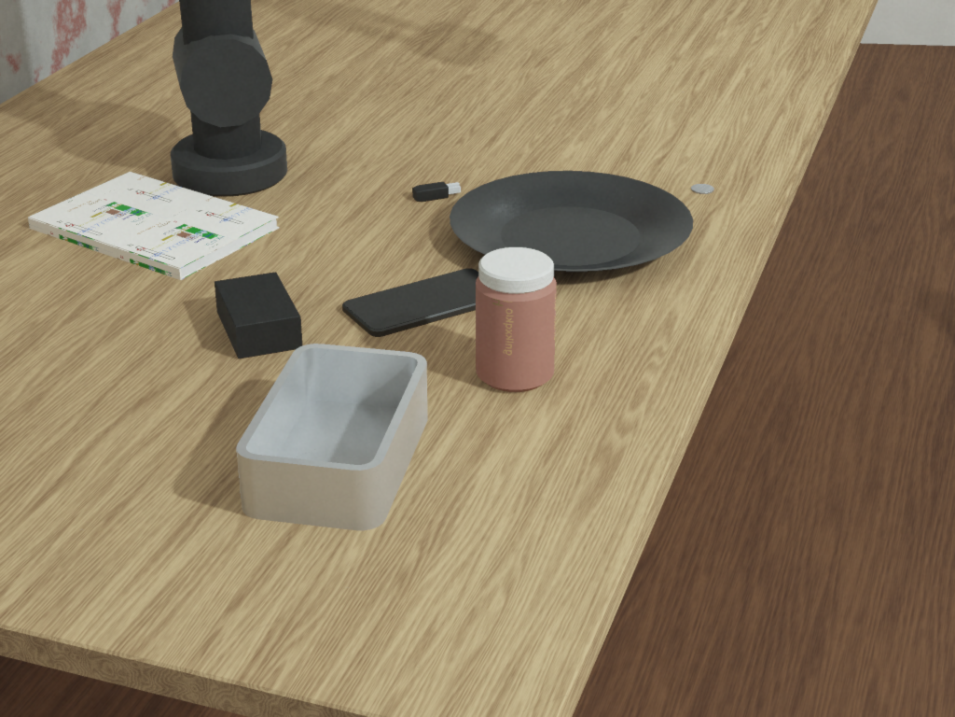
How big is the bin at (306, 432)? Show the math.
True span ≈ 14.0 cm
Opposite edges: (248, 426), (415, 445)
Apparent span = √((415 − 248)² + (445 − 426)²) = 168 px
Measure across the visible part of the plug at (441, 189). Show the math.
True span ≈ 5.6 cm
Opposite edges: (412, 194), (460, 187)
Apparent span = √((460 − 412)² + (194 − 187)²) = 49 px
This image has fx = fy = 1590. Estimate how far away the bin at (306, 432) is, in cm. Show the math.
Distance from the camera = focal length × true span / apparent span = 1590 × 14.0 / 168 = 132.5 cm
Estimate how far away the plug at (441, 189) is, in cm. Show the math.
Distance from the camera = focal length × true span / apparent span = 1590 × 5.6 / 49 = 181.7 cm
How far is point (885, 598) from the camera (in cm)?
231.2
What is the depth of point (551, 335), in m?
1.38
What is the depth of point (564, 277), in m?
1.59
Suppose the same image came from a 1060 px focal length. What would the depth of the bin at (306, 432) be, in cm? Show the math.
Distance from the camera = focal length × true span / apparent span = 1060 × 14.0 / 168 = 88.3 cm
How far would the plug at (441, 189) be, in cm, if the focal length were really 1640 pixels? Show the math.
Distance from the camera = focal length × true span / apparent span = 1640 × 5.6 / 49 = 187.4 cm
